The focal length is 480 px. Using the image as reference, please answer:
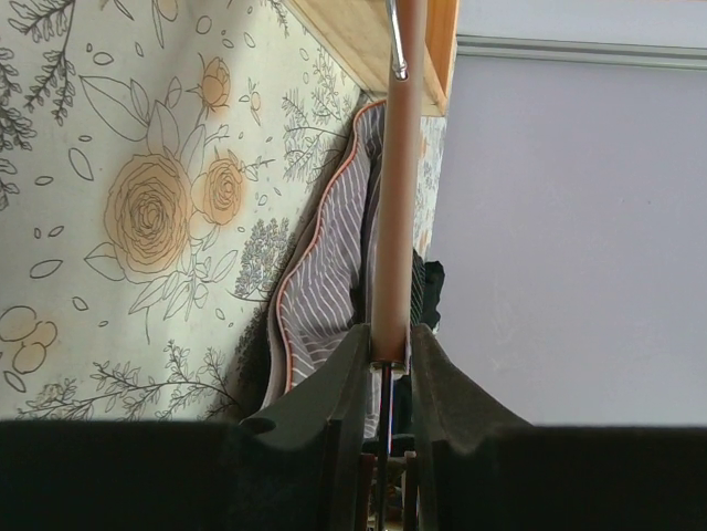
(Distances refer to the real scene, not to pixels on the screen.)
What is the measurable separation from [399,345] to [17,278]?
0.324 feet

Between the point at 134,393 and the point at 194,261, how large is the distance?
5.0cm

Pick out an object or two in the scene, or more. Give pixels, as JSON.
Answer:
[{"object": "hanger", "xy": [400, 221]}]

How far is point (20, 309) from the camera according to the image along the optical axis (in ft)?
0.393

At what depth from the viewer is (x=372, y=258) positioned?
0.348m

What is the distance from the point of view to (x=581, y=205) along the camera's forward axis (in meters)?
0.840

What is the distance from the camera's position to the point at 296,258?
0.268 metres

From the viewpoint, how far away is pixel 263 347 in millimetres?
250

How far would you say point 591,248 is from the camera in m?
0.834

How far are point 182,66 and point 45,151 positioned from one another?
0.059 metres

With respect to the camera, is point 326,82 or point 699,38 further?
point 699,38

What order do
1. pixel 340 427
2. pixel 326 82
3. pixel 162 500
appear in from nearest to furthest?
1. pixel 162 500
2. pixel 340 427
3. pixel 326 82

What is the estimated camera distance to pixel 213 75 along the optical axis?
0.585 feet

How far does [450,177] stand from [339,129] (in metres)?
0.624

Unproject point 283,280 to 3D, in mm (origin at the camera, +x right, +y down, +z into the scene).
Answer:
(-36, 8, 256)

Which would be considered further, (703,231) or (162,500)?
(703,231)

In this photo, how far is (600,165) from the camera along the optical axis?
0.832m

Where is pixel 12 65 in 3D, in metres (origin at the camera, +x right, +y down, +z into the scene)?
(-0.074, -0.043, 0.110)
